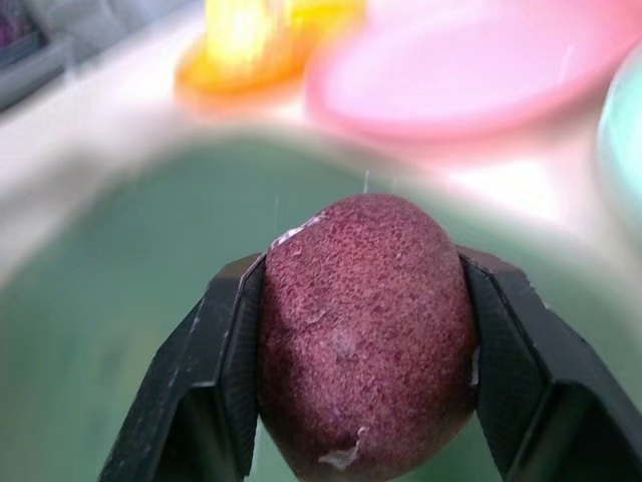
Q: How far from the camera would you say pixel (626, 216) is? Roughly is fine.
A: 14 centimetres.
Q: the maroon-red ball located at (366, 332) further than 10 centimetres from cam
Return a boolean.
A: False
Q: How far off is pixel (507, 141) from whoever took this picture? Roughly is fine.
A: 19 centimetres.
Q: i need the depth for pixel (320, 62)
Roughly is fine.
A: 30 centimetres.
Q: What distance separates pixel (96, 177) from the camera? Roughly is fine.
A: 33 centimetres.
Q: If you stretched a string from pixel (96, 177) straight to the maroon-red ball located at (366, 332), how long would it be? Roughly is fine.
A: 33 centimetres.
